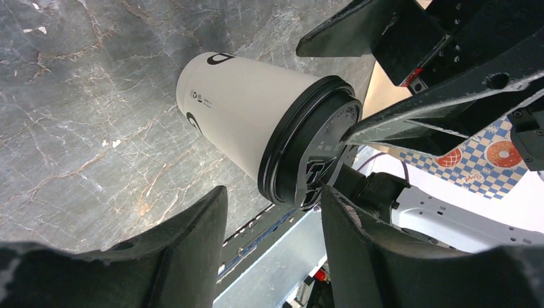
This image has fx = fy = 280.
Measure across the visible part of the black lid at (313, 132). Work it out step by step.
True size: about 8.1 cm
Endpoints: (283, 203), (338, 76)
Size in pixels = sqrt((338 - 283)^2 + (203 - 76)^2) = 138 px
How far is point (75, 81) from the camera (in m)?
0.158
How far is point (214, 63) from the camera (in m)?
0.198
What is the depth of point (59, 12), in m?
0.139
